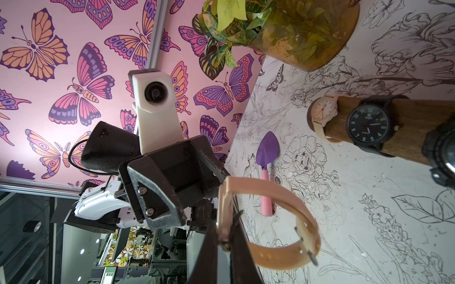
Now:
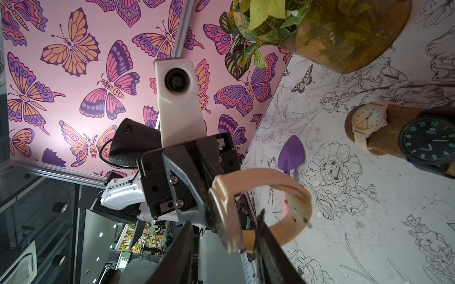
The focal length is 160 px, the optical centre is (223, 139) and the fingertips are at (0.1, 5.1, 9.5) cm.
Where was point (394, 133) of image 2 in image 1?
[343, 121]
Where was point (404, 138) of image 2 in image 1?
[350, 125]
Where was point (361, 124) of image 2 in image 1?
[318, 115]
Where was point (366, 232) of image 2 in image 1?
[331, 214]
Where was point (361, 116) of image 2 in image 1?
[317, 108]
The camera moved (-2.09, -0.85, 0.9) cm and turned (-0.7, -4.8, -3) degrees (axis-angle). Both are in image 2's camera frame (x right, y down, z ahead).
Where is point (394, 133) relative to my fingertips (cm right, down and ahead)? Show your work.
Match in image 1: (343, 121)
Lens distortion: small
Without the rotation = (343, 121) rotated by (0.7, 4.8, 3) degrees = (366, 125)
Shift in x = 366 − 394 = -28 px
Pixels from centre = 366 − 223 = 143 px
Depth = (focal length × move right − pixels from centre × move ahead) ÷ shift = (160 × (-2.09) − 143 × 0.9) ÷ (-28) = (-334.4 − 128.7) ÷ (-28) = -463.1 ÷ (-28) = 16.5 cm
Right of the camera = (x − centre x) × depth ÷ focal length = (394 − 223) × 16.5 ÷ 160 = 17.6 cm
Down from the camera = (y − centre y) × depth ÷ focal length = (133 − 139) × 16.5 ÷ 160 = -0.6 cm
Offset = (right, down, depth) − fingertips = (17.6, -0.6, 16.5) − (0.1, 5.1, 9.5) = (17.5, -5.7, 7.0) cm
Would the fingertips close on that exact spot? no
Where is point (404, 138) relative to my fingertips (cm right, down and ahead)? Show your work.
Match in image 1: (350, 125)
Lens distortion: small
Without the rotation = (350, 125) rotated by (0.7, 4.8, 3) degrees = (374, 129)
Shift in x = 374 − 404 = -30 px
Pixels from centre = 374 − 223 = 151 px
Depth = (focal length × move right − pixels from centre × move ahead) ÷ shift = (160 × (-2.09) − 151 × 0.9) ÷ (-30) = (-334.4 − 135.9) ÷ (-30) = -470.3 ÷ (-30) = 15.7 cm
Right of the camera = (x − centre x) × depth ÷ focal length = (404 − 223) × 15.7 ÷ 160 = 17.8 cm
Down from the camera = (y − centre y) × depth ÷ focal length = (138 − 139) × 15.7 ÷ 160 = -0.1 cm
Offset = (right, down, depth) − fingertips = (17.8, -0.1, 15.7) − (0.1, 5.1, 9.5) = (17.7, -5.2, 6.2) cm
Would the fingertips close on that exact spot? no
